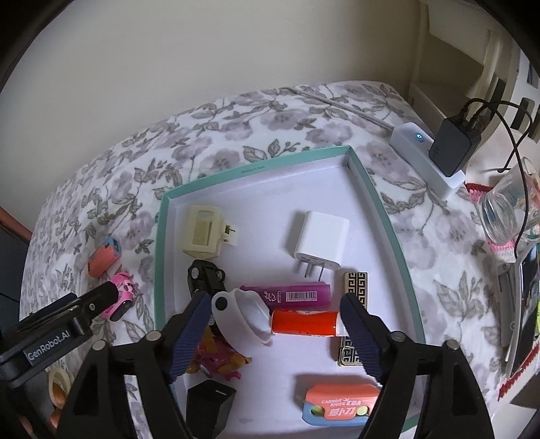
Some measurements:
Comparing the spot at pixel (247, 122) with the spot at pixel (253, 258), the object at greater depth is the spot at pixel (247, 122).
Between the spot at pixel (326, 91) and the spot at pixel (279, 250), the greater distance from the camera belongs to the spot at pixel (326, 91).
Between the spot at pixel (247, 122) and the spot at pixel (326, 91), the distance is 16.9 cm.
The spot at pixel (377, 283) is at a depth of 17.4 cm.
